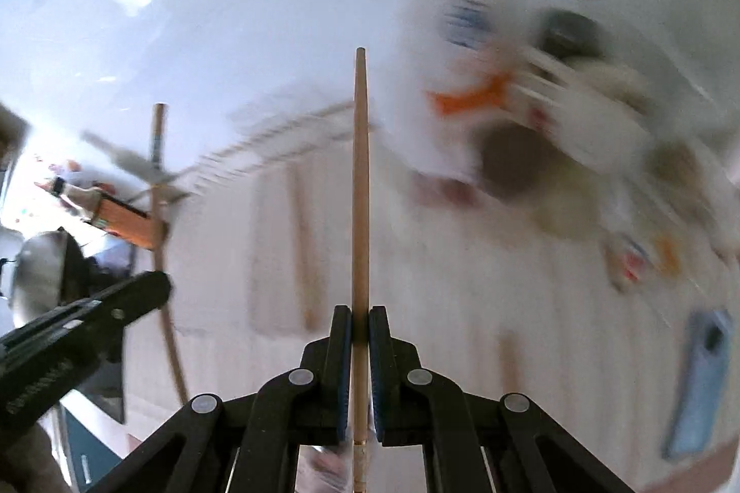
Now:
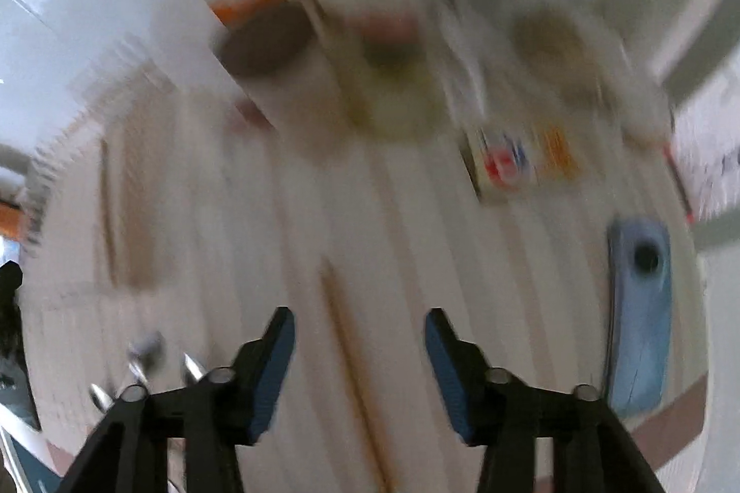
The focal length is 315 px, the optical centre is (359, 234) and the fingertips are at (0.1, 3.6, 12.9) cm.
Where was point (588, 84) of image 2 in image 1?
[697, 205]
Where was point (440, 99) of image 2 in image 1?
[598, 209]
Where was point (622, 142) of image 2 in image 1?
[711, 248]
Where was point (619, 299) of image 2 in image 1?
[690, 371]
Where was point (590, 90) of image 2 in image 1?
[697, 210]
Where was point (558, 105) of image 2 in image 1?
[674, 219]
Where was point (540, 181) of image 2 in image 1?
[654, 278]
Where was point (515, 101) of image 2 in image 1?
[646, 213]
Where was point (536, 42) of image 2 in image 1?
[667, 170]
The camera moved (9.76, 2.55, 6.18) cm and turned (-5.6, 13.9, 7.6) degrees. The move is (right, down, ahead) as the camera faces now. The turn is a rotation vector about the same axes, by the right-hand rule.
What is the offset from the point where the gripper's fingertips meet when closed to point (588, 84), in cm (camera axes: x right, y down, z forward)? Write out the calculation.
In image 1: (697, 205)
Lens distortion: too large to triangulate
Depth by eye: about 16.7 cm
Right of the camera: about 17.0 cm
Down from the camera: about -11.1 cm
Offset = (right, down, depth) - fingertips = (17.0, -11.1, 16.7) - (0.1, 3.6, 12.9) = (16.9, -14.7, 3.8) cm
Between the fingers? no
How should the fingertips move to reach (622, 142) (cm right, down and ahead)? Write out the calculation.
In image 1: (711, 248)
Lens distortion: too large to triangulate
Depth by eye: about 18.7 cm
Right of the camera: about 22.2 cm
Down from the camera: about -7.7 cm
Offset = (right, down, depth) - fingertips = (22.2, -7.7, 18.7) - (0.1, 3.6, 12.9) = (22.1, -11.3, 5.8) cm
Between the fingers? no
